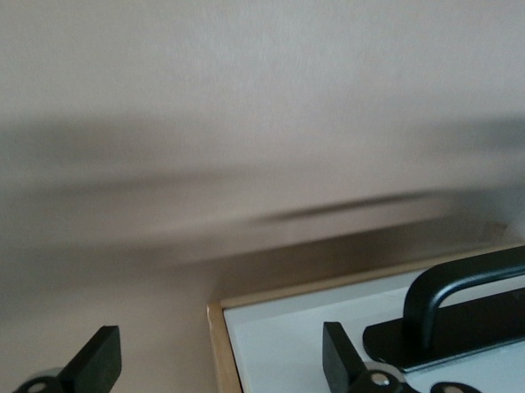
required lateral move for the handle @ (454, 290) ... right
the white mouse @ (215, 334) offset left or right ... no white mouse in view
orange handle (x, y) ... can't see any orange handle
